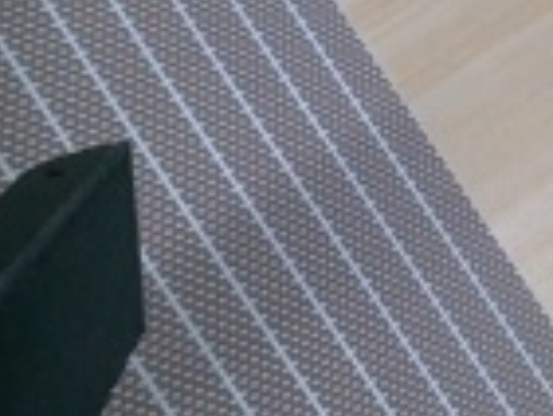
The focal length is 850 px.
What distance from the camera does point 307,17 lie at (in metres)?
0.21

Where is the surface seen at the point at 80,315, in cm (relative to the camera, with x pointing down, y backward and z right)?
(1.0, -8.8, -1.9)

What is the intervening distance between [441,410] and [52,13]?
4.78 inches

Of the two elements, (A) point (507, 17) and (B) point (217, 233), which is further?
(A) point (507, 17)

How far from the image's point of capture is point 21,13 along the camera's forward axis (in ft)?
0.59

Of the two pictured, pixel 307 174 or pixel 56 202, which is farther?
pixel 307 174

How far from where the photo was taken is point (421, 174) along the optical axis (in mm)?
208

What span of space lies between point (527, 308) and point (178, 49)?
10.6 centimetres

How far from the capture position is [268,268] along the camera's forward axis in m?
0.19

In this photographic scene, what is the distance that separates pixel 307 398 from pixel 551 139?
0.330 ft

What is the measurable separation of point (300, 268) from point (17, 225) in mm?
113

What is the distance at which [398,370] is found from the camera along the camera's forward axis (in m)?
0.19

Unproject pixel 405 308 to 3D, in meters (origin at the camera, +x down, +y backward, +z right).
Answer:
(0.023, -0.197, 0.030)

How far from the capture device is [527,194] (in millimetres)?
220

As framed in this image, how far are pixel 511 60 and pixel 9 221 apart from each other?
0.583 feet

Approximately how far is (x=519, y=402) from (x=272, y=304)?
0.217 feet

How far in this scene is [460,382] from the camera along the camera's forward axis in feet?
0.65

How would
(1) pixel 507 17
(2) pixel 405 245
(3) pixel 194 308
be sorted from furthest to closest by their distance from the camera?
(1) pixel 507 17 > (2) pixel 405 245 > (3) pixel 194 308

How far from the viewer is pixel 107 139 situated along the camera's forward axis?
0.18 m

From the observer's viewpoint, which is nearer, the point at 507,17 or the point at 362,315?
the point at 362,315

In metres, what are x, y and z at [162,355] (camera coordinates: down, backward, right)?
(0.029, -0.175, -0.022)

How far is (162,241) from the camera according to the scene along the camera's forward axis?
18.0 centimetres

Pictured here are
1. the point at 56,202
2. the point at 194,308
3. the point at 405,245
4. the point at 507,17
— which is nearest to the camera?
the point at 56,202
